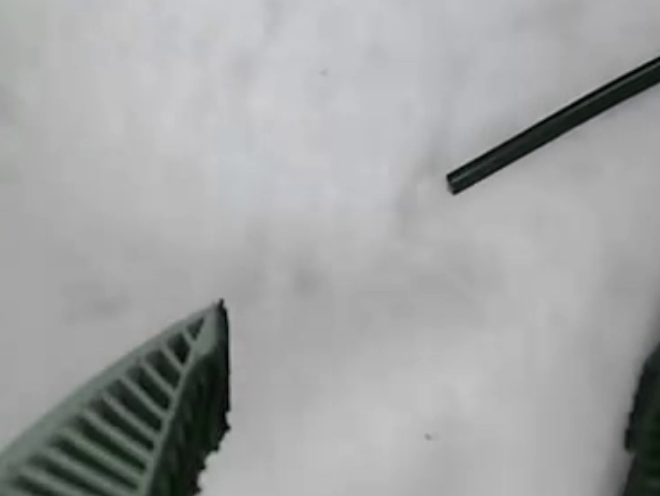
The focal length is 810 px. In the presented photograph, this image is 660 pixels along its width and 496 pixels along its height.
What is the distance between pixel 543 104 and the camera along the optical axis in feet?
0.476

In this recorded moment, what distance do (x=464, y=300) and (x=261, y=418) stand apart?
0.042 meters

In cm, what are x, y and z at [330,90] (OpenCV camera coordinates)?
(0.0, -2.9, 14.8)

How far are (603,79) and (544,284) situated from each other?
3.7 centimetres

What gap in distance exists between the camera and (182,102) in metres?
0.151

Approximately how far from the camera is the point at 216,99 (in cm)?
15.0

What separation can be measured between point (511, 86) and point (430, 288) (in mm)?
38

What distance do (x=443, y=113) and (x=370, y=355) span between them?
0.045 meters

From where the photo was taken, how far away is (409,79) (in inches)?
5.80

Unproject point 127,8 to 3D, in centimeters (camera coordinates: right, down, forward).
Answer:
(-3.9, -4.6, 15.2)

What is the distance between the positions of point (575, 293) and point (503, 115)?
3.3 centimetres

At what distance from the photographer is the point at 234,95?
5.90 inches

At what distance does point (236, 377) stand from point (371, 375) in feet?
0.080

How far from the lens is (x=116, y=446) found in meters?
0.092

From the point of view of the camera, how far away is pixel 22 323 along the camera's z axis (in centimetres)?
15.3

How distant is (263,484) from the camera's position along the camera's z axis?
0.489 feet

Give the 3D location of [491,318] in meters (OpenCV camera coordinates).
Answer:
(0.028, 0.012, 0.146)

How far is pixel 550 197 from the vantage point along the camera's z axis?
0.145 metres
